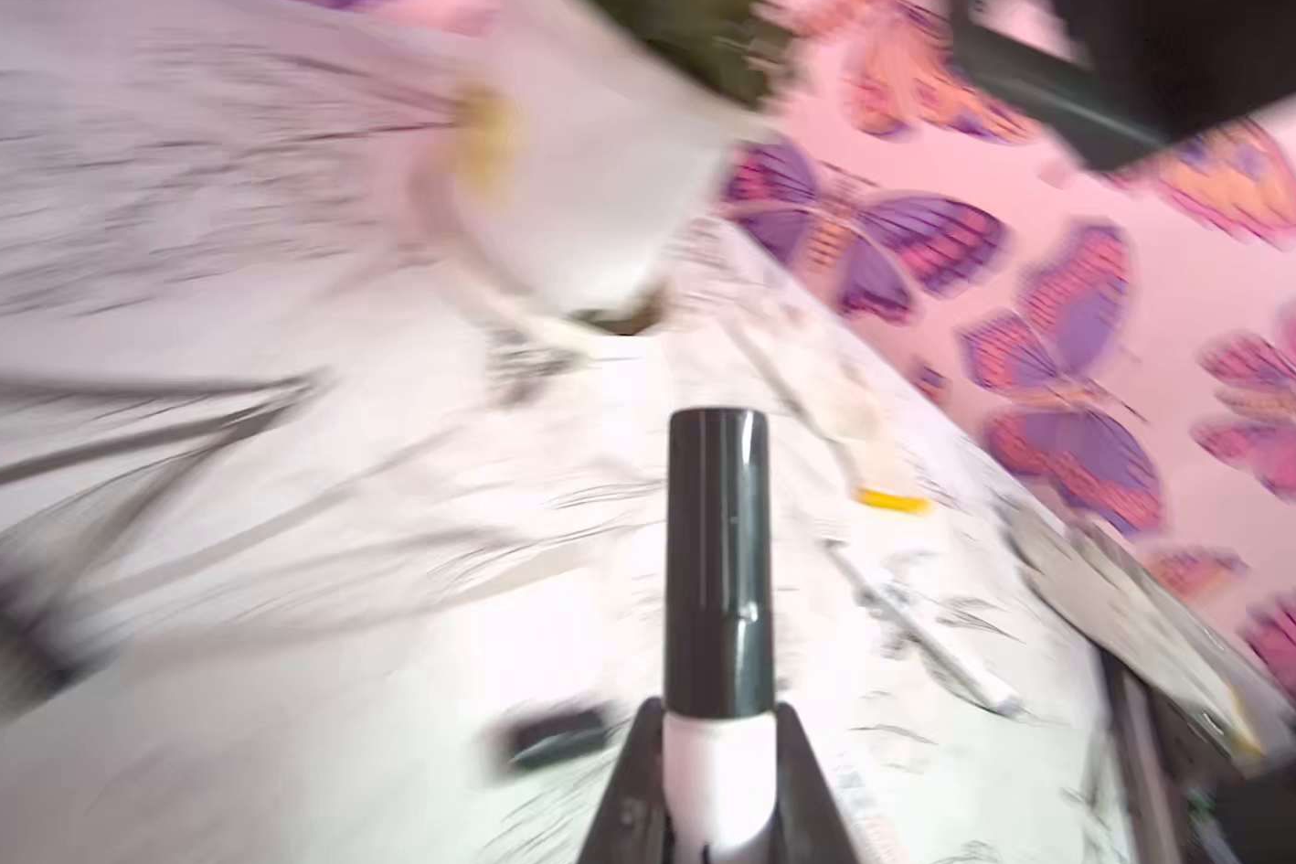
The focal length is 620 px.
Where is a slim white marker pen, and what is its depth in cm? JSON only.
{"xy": [721, 736], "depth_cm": 6.9}
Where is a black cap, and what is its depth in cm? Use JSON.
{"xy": [715, 611], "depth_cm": 7.1}
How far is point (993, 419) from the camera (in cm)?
64.1
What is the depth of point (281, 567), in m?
0.186
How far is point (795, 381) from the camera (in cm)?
45.1
